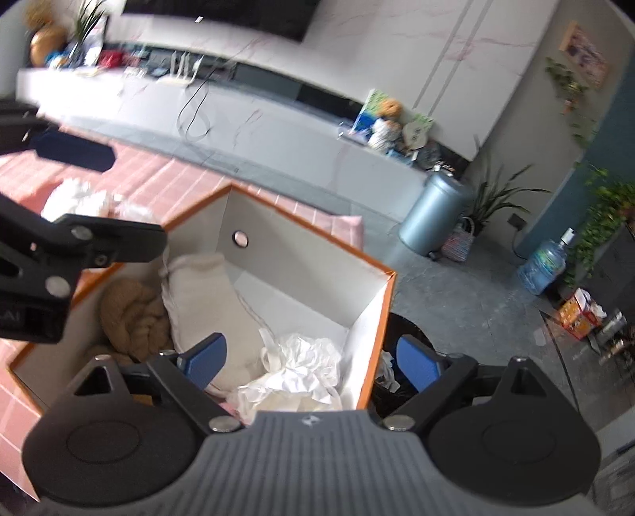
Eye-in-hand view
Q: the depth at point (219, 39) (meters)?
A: Its depth is about 1.239 m.
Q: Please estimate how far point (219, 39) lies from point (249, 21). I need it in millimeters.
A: That's roughly 246 mm.
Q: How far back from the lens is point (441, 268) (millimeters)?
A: Roughly 1455 mm from the viewpoint.
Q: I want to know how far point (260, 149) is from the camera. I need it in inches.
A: About 56.0 in from the camera.
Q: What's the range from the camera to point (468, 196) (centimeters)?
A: Around 126.9 cm.
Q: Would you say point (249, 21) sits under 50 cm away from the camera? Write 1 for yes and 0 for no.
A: 0
